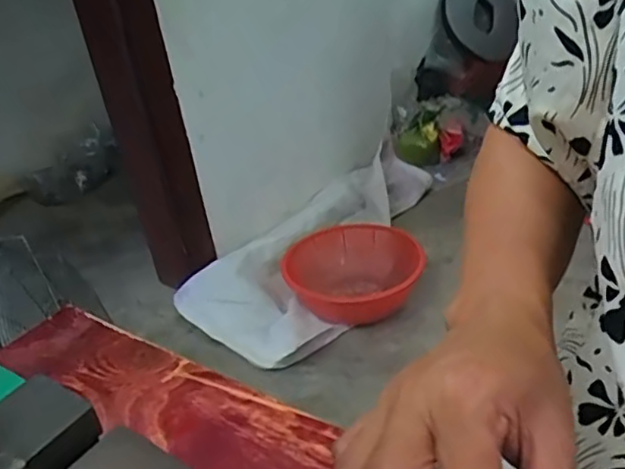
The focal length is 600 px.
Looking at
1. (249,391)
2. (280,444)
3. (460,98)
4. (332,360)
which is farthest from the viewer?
(460,98)

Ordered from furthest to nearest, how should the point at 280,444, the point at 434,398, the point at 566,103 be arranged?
1. the point at 280,444
2. the point at 566,103
3. the point at 434,398

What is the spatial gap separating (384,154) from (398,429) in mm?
1892

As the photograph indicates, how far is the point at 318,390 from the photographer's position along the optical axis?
1371 millimetres

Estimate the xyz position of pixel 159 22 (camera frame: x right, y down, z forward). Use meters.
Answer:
(-0.381, -0.528, 1.494)

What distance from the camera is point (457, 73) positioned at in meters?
2.530

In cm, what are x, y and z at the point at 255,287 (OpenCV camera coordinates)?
(-15.7, 14.6, 166.6)

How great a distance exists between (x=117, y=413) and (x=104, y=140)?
220.6 cm

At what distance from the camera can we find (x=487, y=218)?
0.351 metres

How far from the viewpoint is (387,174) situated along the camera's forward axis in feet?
6.789

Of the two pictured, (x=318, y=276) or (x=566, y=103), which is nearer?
(x=566, y=103)

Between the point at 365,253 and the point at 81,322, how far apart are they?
135.3cm

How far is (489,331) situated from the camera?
0.256 metres

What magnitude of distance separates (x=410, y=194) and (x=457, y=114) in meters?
0.499

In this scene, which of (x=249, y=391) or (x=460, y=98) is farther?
(x=460, y=98)

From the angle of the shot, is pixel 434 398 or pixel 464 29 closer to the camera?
pixel 434 398

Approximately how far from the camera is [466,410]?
0.702ft

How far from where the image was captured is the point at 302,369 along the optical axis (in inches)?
55.34

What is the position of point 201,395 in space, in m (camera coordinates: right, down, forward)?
(-0.067, 0.096, 0.359)

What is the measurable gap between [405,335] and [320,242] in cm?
36.6

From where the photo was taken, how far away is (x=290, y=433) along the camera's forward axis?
32.9 cm

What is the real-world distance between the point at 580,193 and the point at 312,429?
21.1 cm

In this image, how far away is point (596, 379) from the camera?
0.357m
